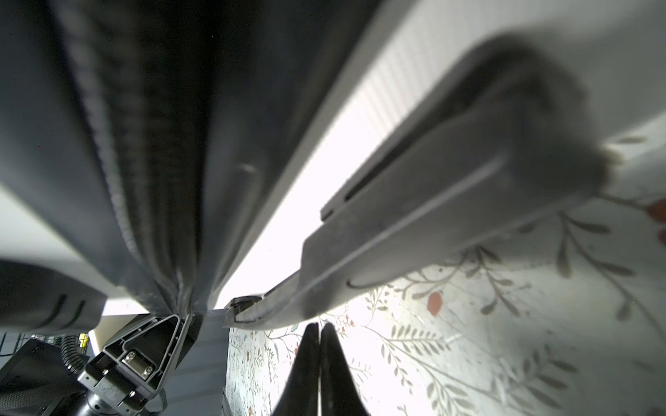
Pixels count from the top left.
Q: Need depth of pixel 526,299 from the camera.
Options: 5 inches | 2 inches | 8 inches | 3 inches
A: 3 inches
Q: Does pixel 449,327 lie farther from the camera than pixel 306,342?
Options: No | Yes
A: Yes
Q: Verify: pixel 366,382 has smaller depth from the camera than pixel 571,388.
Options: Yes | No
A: No
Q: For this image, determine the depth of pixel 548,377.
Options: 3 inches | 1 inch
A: 3 inches
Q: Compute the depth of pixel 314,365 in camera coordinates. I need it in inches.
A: 3 inches
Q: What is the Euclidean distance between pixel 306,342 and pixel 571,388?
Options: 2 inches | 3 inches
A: 3 inches
